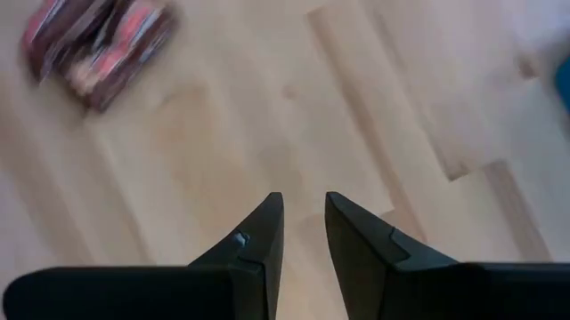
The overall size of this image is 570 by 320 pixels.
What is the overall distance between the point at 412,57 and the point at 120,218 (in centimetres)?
24.4

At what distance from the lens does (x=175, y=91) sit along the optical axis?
0.695ft

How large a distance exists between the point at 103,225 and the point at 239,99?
139 mm

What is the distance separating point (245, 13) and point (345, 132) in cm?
11.2

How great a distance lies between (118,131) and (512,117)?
0.286m

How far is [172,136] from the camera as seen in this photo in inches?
8.39

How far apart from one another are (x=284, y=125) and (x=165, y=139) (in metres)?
0.088

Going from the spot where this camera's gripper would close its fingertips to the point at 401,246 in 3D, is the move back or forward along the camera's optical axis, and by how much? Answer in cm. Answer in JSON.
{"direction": "back", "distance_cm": 4.4}

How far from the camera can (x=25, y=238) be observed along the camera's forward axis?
0.718 ft

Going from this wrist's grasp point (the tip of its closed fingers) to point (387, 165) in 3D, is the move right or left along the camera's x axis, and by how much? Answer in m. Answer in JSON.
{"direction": "right", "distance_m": 0.065}

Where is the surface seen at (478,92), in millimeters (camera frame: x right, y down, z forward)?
(139, -47, 205)

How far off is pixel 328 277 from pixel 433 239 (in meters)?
0.081

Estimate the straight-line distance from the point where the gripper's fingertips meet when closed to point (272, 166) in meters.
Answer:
0.105

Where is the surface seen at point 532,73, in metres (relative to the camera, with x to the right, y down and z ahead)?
(0.176, -0.060, 0.204)

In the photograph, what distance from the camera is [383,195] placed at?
0.210 meters

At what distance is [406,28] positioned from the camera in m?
0.205

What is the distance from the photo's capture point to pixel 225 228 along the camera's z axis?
0.703 ft

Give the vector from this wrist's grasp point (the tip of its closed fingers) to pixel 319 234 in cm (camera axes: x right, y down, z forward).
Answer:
(1.5, 3.7, 10.3)

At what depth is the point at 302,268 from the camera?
0.214 metres

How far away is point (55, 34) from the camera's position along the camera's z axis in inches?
7.46

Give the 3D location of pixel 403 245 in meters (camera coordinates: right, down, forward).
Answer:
(0.027, 0.020, 0.066)

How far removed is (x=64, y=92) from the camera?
0.214 metres
